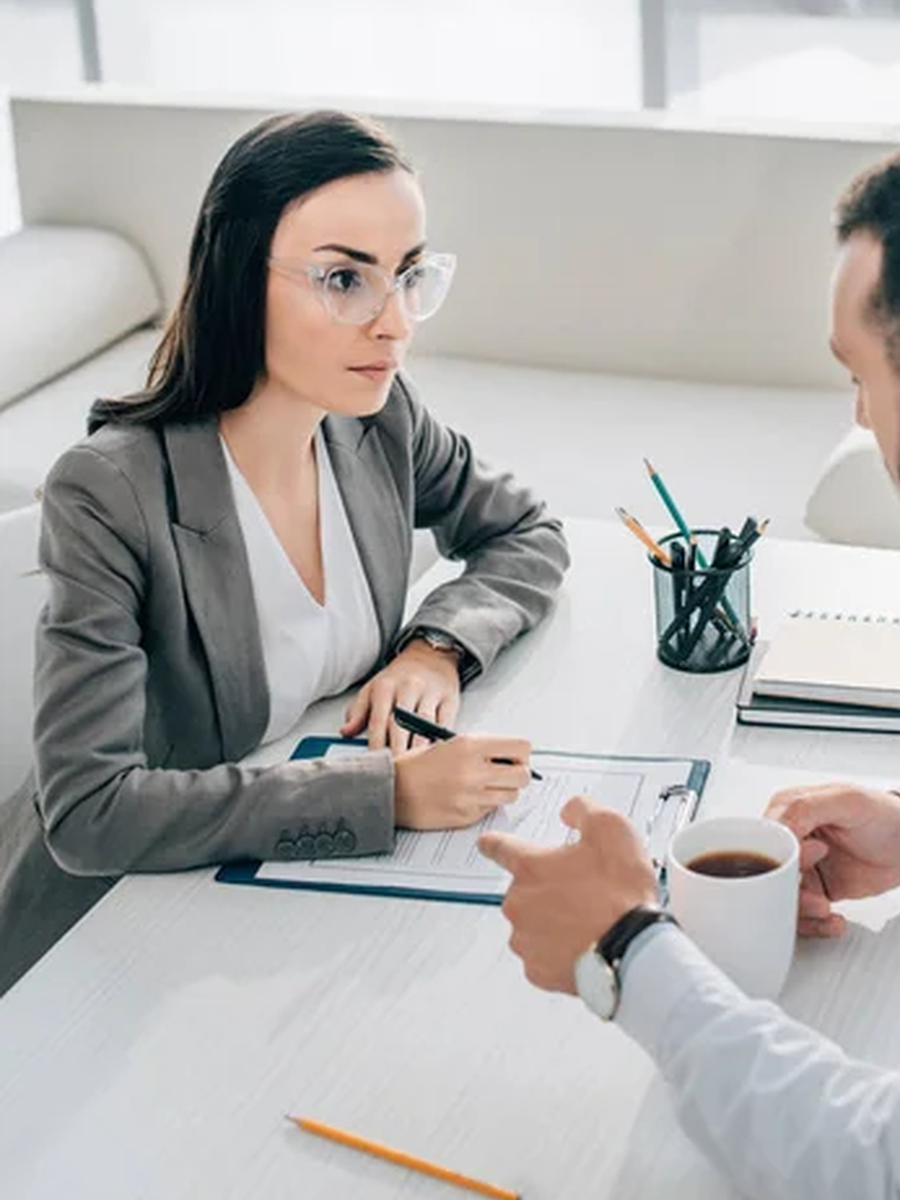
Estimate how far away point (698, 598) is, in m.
1.810
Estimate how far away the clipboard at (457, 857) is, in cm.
151.8
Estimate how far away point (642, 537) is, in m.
1.807
